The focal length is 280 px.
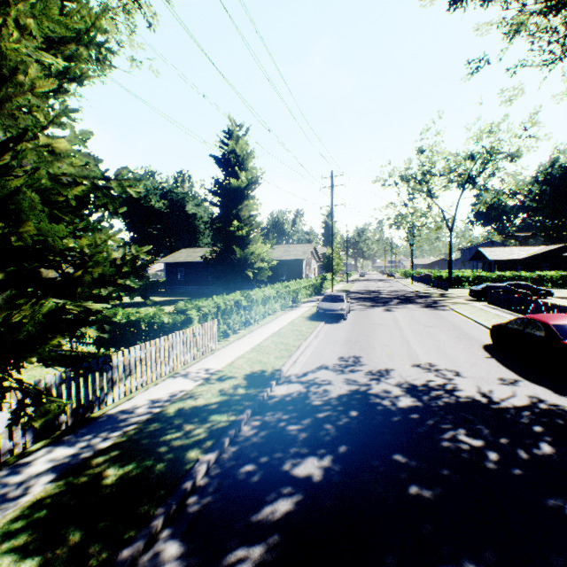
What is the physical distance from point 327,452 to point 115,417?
4737 mm

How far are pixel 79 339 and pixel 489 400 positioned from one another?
9386 mm

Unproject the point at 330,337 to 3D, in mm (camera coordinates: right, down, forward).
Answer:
(2309, 2655, 13812)

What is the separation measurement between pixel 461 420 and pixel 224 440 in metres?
5.10

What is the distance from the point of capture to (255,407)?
6871 millimetres

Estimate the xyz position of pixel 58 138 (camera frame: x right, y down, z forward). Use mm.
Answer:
(-3790, -2435, 4766)

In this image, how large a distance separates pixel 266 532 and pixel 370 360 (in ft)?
24.8

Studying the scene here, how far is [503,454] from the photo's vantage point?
5074 millimetres

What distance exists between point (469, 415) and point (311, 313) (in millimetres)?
14549

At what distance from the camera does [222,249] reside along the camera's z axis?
32500mm

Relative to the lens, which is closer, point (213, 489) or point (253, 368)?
point (213, 489)

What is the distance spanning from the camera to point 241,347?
11930 millimetres

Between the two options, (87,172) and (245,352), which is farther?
(245,352)

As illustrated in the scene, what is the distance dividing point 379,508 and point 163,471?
133 inches

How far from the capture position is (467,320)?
1788 centimetres

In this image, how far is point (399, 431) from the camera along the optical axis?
19.2 ft

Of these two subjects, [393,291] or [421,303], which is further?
[393,291]

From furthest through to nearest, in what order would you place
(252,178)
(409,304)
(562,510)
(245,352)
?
(252,178) → (409,304) → (245,352) → (562,510)

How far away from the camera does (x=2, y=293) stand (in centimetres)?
416

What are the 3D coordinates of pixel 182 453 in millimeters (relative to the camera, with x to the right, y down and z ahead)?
(-1830, 3060, 5113)

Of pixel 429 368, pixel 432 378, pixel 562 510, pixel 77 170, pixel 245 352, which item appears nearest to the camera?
pixel 562 510

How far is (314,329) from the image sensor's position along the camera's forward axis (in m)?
15.3

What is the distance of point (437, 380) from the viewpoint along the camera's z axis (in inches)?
333
